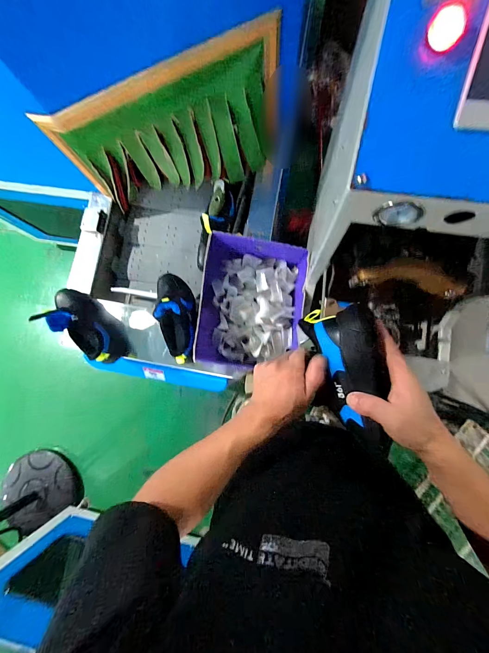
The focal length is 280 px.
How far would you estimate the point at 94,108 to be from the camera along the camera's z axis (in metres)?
0.642

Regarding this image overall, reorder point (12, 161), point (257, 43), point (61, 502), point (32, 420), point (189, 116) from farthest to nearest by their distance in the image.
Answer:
point (32, 420) > point (61, 502) > point (12, 161) > point (189, 116) > point (257, 43)

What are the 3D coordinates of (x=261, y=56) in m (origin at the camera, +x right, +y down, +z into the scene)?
(0.040, -0.633, 0.647)

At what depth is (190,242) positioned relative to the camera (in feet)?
2.918

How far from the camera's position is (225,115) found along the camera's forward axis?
0.722 m

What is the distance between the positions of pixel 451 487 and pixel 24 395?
7.185 feet

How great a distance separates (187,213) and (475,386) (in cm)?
132.1

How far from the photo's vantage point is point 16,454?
164.6 cm

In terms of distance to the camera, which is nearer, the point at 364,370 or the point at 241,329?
the point at 364,370

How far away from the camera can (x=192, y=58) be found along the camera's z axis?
2.043 ft

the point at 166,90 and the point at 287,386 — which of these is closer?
the point at 287,386

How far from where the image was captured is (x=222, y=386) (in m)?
0.843

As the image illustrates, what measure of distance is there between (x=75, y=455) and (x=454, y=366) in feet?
6.395

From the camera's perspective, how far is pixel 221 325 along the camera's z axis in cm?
75.4

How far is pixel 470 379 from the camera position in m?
1.162

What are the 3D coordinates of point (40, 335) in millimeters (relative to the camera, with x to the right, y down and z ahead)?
(-1292, 54, 1751)

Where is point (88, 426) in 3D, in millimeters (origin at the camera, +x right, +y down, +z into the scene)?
(-883, 564, 1558)

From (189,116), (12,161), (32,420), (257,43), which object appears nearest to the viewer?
(257,43)

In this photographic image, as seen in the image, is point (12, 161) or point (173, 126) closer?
point (173, 126)

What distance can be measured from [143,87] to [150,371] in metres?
0.735

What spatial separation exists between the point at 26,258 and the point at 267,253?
1.760 m

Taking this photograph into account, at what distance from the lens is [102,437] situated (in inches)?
60.62

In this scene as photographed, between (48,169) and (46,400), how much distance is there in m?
1.302
